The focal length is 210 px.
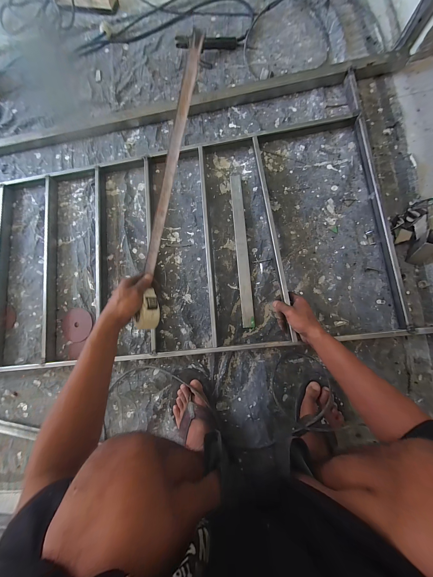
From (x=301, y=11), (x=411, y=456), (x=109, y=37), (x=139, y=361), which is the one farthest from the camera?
(x=109, y=37)

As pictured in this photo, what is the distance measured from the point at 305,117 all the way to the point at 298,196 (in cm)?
25.9

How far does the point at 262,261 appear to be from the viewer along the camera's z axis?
0.598 metres

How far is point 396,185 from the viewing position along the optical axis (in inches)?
22.81

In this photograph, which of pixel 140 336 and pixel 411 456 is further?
pixel 140 336

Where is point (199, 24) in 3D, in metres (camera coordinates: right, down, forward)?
(-0.059, -0.926, 0.722)

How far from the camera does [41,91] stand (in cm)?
79.3

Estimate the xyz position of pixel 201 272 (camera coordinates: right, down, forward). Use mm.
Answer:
(-45, -49, 621)

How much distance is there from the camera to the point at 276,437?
53.6 centimetres

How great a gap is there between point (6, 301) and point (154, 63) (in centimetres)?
95.8

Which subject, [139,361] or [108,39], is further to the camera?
[108,39]

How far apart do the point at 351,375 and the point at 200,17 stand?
121.6 centimetres

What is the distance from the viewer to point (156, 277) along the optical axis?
62.3 cm

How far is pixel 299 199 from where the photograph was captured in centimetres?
61.1

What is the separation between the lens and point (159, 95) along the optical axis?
0.716 metres

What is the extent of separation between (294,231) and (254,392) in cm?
46.1

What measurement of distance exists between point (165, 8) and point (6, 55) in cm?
67.0

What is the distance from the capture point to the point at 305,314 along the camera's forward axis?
47.0cm

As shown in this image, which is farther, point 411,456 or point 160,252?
point 160,252

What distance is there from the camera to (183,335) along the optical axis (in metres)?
0.599

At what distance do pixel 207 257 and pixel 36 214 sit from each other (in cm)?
63.4

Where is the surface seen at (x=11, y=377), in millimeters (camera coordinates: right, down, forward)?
(-638, 278, 642)

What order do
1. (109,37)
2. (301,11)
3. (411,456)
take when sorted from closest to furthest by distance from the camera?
(411,456) → (301,11) → (109,37)
